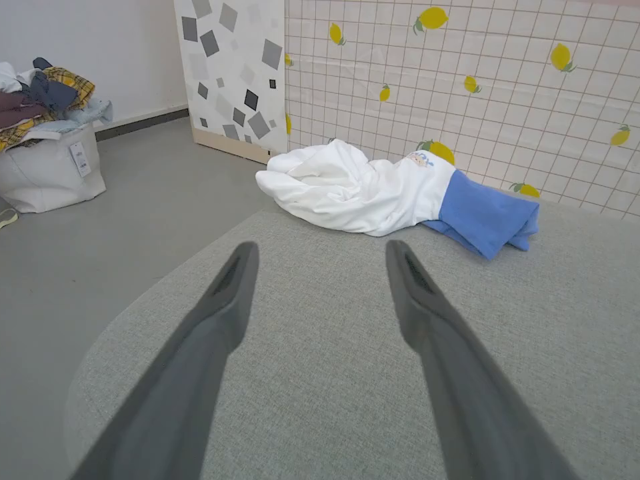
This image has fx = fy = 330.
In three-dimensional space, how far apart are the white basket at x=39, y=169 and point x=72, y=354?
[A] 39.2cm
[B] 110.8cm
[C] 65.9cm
[C] 65.9cm

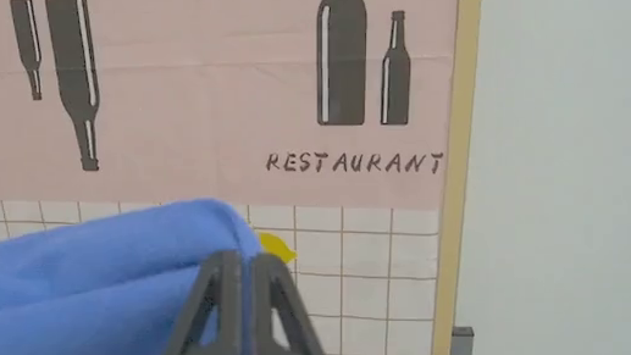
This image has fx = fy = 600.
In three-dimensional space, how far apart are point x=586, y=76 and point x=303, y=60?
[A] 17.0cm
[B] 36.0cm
[B] 36.0cm

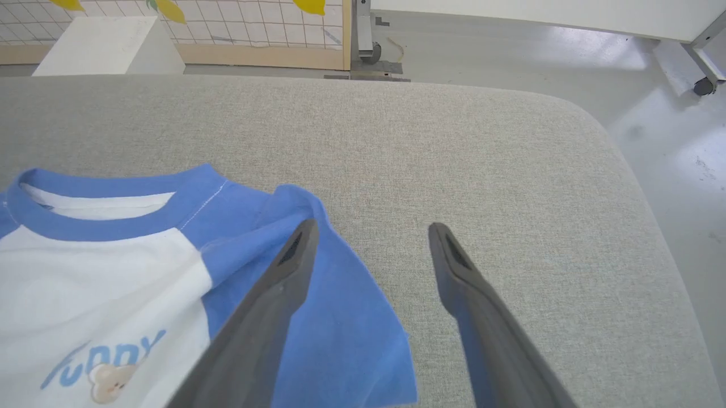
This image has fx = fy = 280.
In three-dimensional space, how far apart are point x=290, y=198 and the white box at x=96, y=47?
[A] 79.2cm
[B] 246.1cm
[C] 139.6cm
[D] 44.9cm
[A] 79.2cm

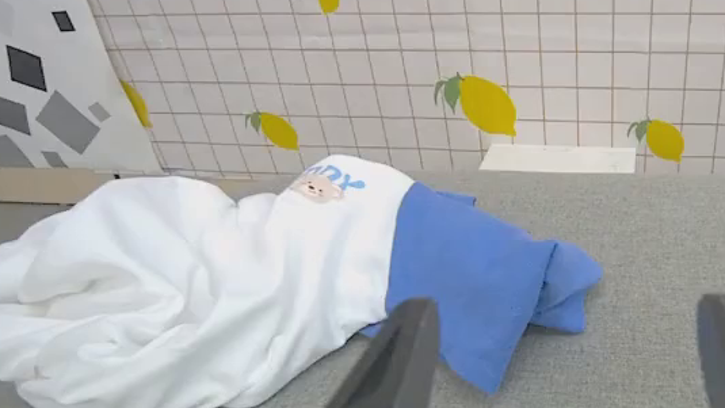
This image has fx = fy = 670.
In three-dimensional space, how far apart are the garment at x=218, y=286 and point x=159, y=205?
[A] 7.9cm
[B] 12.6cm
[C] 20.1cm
[A] 7.9cm

